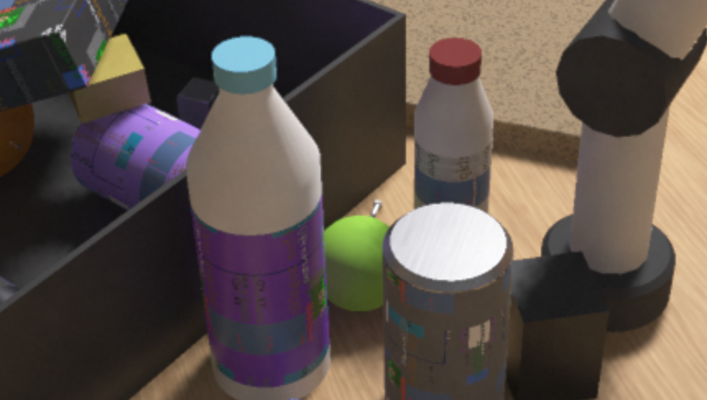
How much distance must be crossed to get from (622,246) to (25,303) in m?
0.33

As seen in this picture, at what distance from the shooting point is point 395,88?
0.86m

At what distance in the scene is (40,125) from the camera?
94.9cm

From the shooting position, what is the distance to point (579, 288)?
71.3cm

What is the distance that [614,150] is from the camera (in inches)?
28.12

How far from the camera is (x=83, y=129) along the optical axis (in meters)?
0.85

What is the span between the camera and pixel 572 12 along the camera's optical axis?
1.01 metres

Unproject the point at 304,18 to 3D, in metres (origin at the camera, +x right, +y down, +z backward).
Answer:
(-0.033, -0.122, -0.890)

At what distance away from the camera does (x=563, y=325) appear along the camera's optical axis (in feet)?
2.30

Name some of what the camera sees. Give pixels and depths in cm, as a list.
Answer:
- box (38, 23): 78.7 cm
- block (112, 83): 83.0 cm
- ball (355, 262): 76.4 cm
- can (446, 323): 65.6 cm

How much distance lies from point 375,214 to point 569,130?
148mm

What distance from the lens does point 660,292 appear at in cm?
77.0

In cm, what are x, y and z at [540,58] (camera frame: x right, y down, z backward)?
(13.7, -10.4, -96.7)
